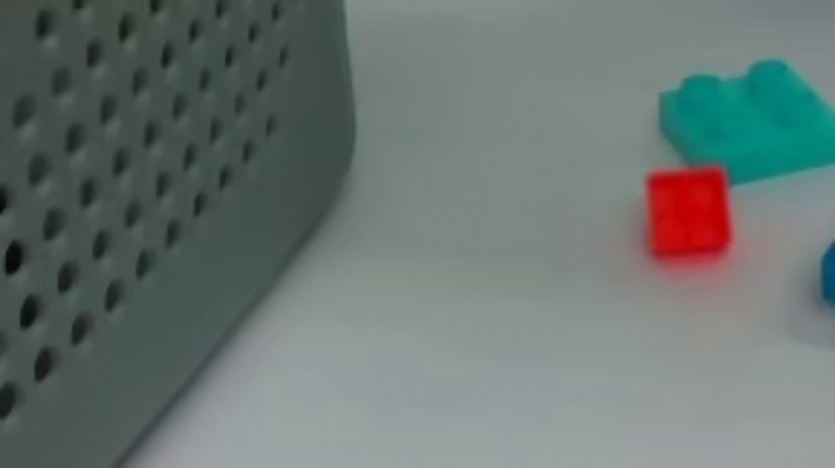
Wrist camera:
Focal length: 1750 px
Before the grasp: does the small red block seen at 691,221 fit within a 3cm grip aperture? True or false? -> true
